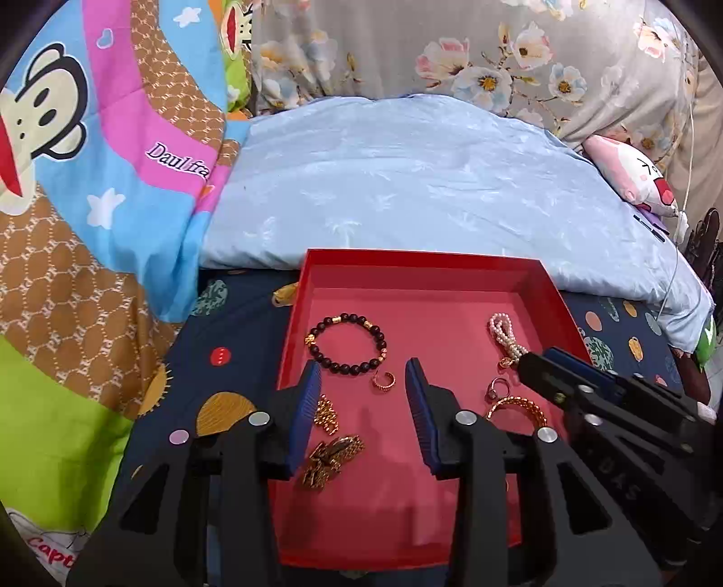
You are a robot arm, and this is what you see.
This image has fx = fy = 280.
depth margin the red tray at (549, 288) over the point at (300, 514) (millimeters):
94
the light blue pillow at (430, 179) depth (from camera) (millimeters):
391
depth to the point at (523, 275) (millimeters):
263
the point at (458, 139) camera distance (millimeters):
587
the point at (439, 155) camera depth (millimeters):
479
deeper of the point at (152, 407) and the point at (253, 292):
point at (253, 292)
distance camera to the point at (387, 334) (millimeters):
242
